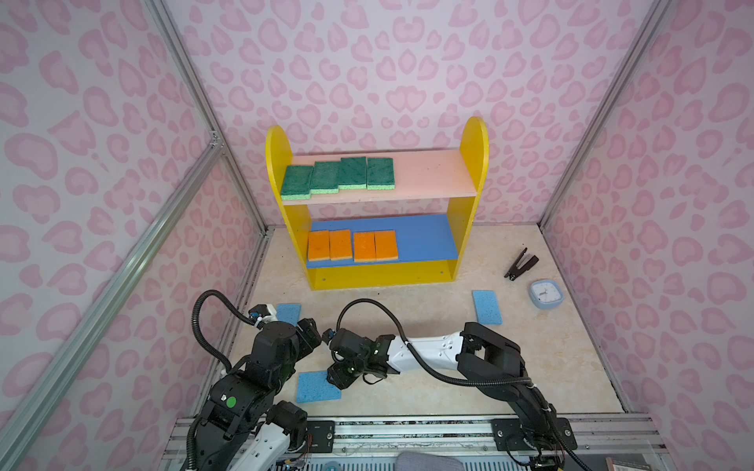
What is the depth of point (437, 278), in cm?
104.9
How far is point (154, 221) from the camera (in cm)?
69.8
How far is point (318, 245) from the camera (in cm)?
95.4
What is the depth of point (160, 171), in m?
0.735
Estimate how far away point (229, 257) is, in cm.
105.0
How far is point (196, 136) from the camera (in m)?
0.874
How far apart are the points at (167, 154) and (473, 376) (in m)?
0.880
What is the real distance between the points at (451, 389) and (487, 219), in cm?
72.5
